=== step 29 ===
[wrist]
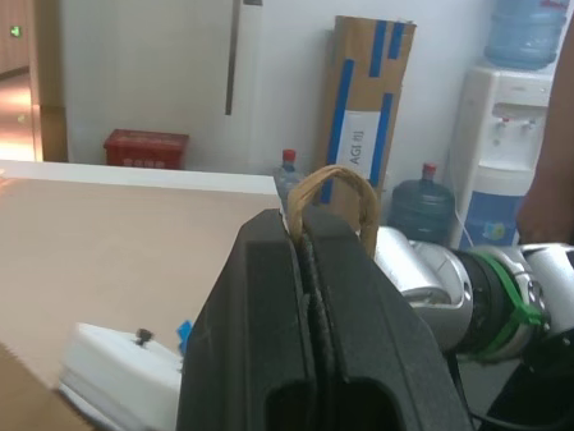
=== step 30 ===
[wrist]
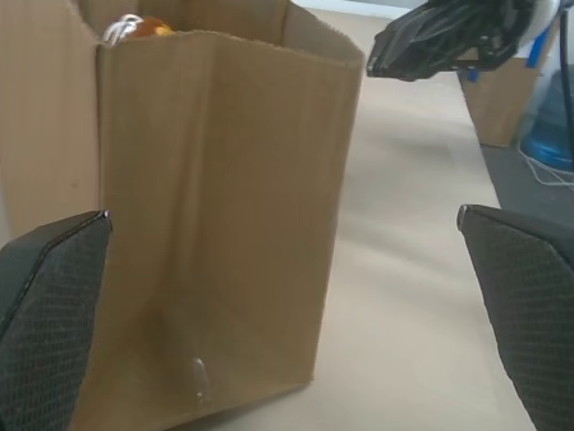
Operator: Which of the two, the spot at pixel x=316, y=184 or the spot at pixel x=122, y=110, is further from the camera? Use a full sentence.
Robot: Of the spot at pixel x=316, y=184 and the spot at pixel x=122, y=110, the one with the larger depth is the spot at pixel x=316, y=184.
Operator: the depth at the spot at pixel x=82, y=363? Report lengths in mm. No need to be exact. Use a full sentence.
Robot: The camera is separated from the spot at pixel x=82, y=363 by 81 mm.
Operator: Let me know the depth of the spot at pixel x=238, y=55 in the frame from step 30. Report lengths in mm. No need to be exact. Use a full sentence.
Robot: Judging by eye, the spot at pixel x=238, y=55 in the frame from step 30 is 145 mm from the camera.
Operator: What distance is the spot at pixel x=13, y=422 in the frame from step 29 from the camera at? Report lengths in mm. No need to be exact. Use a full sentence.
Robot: In camera coordinates, the spot at pixel x=13, y=422 in the frame from step 29 has a depth of 140 mm.
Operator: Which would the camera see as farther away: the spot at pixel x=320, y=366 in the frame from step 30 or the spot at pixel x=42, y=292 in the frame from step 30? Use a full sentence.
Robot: Out of the spot at pixel x=320, y=366 in the frame from step 30 and the spot at pixel x=42, y=292 in the frame from step 30, the one further from the camera is the spot at pixel x=320, y=366 in the frame from step 30.
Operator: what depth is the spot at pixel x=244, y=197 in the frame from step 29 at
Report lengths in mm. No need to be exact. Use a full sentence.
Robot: The spot at pixel x=244, y=197 in the frame from step 29 has a depth from the camera of 751 mm.
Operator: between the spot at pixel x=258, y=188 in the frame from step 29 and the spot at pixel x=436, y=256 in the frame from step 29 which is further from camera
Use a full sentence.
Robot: Depth comparison of the spot at pixel x=258, y=188 in the frame from step 29 and the spot at pixel x=436, y=256 in the frame from step 29: the farther is the spot at pixel x=258, y=188 in the frame from step 29.
